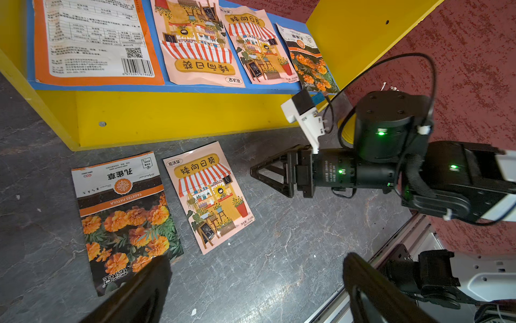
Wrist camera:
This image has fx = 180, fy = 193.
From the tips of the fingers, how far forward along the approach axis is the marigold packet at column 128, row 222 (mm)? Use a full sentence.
For the fingertips to be even with the marigold packet at column 128, row 222, the arm must advance 146 millimeters.

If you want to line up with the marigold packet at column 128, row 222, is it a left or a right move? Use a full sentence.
The lateral correction needed for the marigold packet at column 128, row 222 is to the left.

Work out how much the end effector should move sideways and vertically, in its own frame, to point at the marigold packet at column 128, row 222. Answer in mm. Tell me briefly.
The gripper should go 196 millimeters left and 117 millimeters down.

